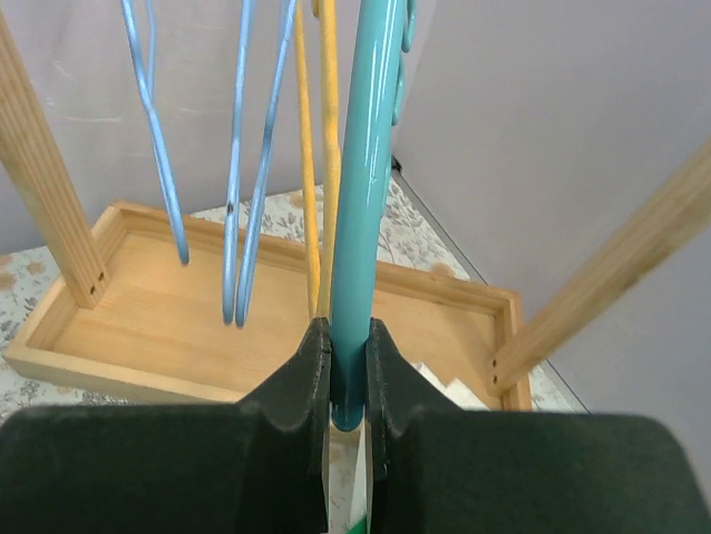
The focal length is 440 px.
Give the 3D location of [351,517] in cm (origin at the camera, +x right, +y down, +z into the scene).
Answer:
(-0.3, 20.9, 36.0)

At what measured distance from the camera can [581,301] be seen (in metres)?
0.408

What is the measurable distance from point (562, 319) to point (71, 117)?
59.2 centimetres

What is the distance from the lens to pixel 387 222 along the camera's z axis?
72.6cm

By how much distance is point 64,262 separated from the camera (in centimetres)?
45.8

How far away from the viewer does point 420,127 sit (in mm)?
752

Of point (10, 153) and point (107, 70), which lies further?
point (107, 70)

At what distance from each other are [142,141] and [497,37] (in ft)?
1.602

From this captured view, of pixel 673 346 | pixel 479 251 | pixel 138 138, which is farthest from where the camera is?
pixel 479 251

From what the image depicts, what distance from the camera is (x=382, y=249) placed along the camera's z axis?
0.688 metres

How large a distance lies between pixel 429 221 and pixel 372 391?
27.21 inches

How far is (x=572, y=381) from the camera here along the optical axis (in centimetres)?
60.7

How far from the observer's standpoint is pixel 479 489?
0.030 meters

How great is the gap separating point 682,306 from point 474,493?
54.4cm

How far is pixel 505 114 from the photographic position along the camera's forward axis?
596 millimetres

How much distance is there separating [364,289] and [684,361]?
1.677 feet

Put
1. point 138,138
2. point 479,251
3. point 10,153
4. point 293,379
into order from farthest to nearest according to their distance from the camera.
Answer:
point 479,251 > point 138,138 > point 10,153 > point 293,379

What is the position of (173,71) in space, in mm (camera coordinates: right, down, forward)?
(-222, -238, 533)

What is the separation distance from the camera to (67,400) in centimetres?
46.4

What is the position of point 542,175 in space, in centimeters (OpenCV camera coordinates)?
(24.4, -12.0, 57.1)

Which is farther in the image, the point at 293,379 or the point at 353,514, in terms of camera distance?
the point at 353,514

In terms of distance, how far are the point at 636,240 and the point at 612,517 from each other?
1.266 ft

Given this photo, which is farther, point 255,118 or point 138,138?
point 255,118
